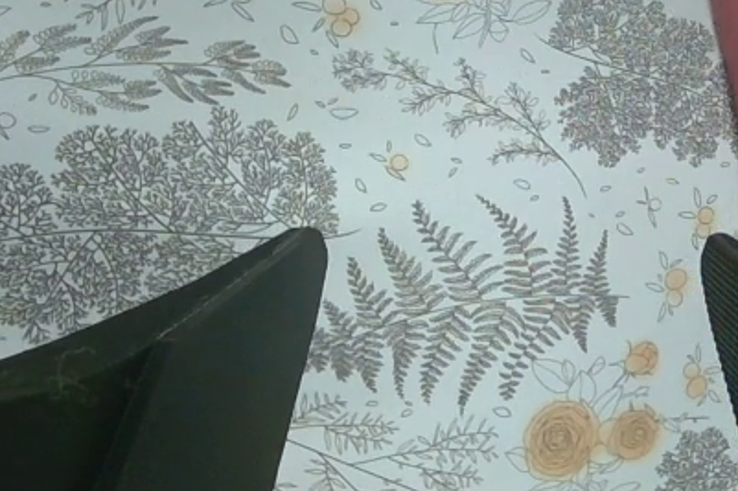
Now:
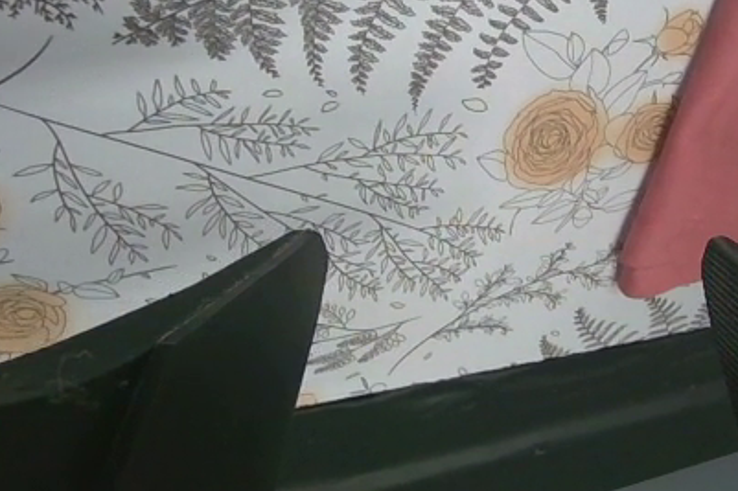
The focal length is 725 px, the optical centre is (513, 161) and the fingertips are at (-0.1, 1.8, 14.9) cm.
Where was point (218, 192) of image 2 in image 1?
[330, 475]
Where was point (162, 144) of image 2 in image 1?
[302, 438]
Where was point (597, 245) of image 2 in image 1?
out of view
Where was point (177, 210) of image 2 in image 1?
[302, 489]
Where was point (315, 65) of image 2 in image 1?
[399, 384]
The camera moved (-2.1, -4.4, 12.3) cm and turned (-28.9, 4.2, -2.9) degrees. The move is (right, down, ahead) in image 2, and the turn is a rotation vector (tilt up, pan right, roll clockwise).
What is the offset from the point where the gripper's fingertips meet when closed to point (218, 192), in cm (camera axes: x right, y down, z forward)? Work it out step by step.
Same point in image 1: (330, 475)
Lens distortion: small
With the camera's turn undone = (330, 475) rotated by (28.9, -4.2, 2.9) degrees = (282, 83)
Parallax in y = 83 - 192 = -109 px
Pixels from centre = 83 - 161 = -78 px
Depth = (focal length × move down - pixels from centre × move ahead) / parallax = (725 × (-4.4) - (-78) × 12.3) / (-109) = (-3190 - (-959.4)) / (-109) = -2230.6 / (-109) = 20.5 cm
Right of the camera = (x - centre x) × depth / focal length = (218 - 513) × 20.5 / 725 = -8.3 cm
Down from the camera = (y - centre y) × depth / focal length = (192 - 161) × 20.5 / 725 = 0.9 cm
From the fingertips = (right, down, depth) - fingertips = (-8.3, 0.9, 20.5) - (-0.1, 1.8, 14.9) = (-8.2, -0.9, 5.6) cm
Between the fingers? no
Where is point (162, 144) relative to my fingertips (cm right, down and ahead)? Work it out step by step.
Same point in image 1: (302, 438)
Lens distortion: small
With the camera's turn undone = (302, 438) rotated by (28.9, -4.2, 2.9) degrees = (251, 49)
Parallax in y = 49 - 144 = -95 px
Pixels from centre = 49 - 161 = -112 px
Depth = (focal length × move down - pixels from centre × move ahead) / parallax = (725 × (-4.4) - (-112) × 12.3) / (-95) = (-3190 - (-1377.6)) / (-95) = -1812.4 / (-95) = 19.1 cm
Right of the camera = (x - centre x) × depth / focal length = (162 - 513) × 19.1 / 725 = -9.2 cm
Down from the camera = (y - centre y) × depth / focal length = (144 - 161) × 19.1 / 725 = -0.4 cm
From the fingertips = (right, down, depth) - fingertips = (-9.2, -0.4, 19.1) - (-0.1, 1.8, 14.9) = (-9.1, -2.2, 4.2) cm
Between the fingers? no
